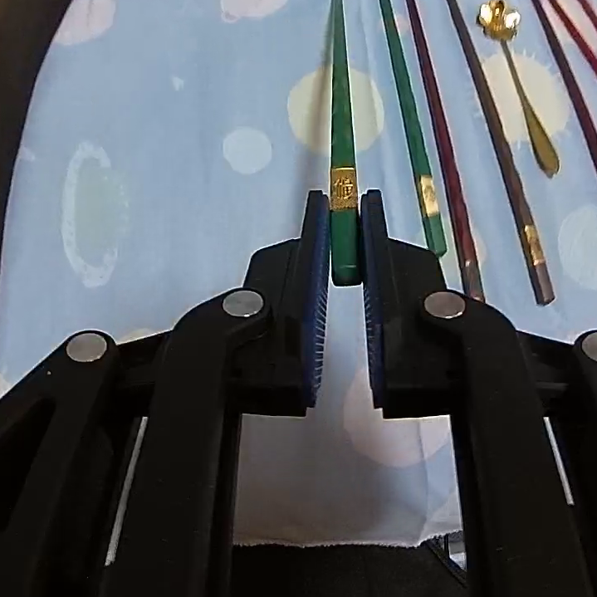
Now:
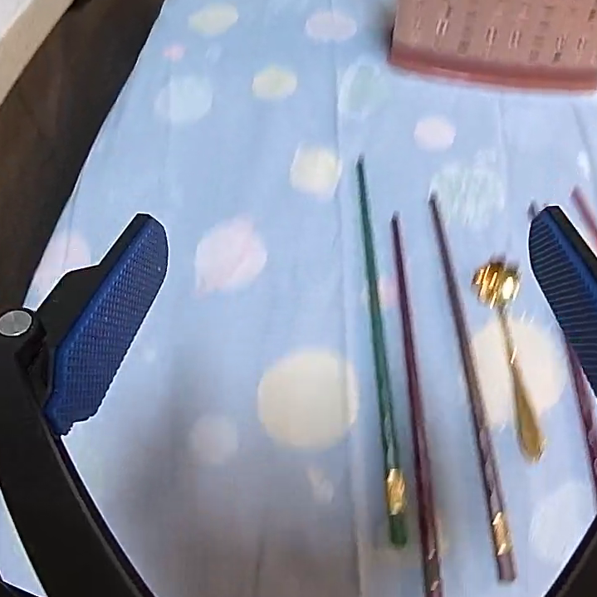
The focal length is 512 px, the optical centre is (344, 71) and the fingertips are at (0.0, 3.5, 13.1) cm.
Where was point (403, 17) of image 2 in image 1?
out of view
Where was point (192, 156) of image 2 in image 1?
out of view
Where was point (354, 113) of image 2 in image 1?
out of view
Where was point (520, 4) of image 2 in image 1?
out of view
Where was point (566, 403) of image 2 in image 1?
[573, 131]
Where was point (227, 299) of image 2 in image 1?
[253, 25]
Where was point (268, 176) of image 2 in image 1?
out of view
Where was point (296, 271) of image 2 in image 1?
[316, 4]
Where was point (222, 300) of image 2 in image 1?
[249, 26]
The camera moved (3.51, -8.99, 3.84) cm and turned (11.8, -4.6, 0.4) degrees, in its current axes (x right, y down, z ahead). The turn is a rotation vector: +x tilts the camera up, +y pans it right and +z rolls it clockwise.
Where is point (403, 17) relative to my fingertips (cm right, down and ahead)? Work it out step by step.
Match in image 1: out of view, so can't triangulate
Depth by eye ≈ 37.8 cm
Right of the camera = (x - centre x) * depth / focal length = (403 - 344) * 37.8 / 512 = 4.4 cm
Down from the camera = (y - centre y) * depth / focal length = (17 - 71) * 37.8 / 512 = -4.0 cm
Offset = (right, down, depth) - fingertips = (4.4, -4.0, 37.8) - (0.0, 3.5, 13.1) = (4.4, -7.5, 24.7) cm
Between the fingers? no
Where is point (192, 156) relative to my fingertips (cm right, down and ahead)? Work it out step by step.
Match in image 1: out of view, so can't triangulate
Depth by eye ≈ 33.2 cm
Right of the camera ≈ -10.3 cm
Down from the camera ≈ 5.8 cm
Offset = (right, down, depth) - fingertips = (-10.3, 5.8, 33.2) - (0.0, 3.5, 13.1) = (-10.3, 2.3, 20.1) cm
Between the fingers? no
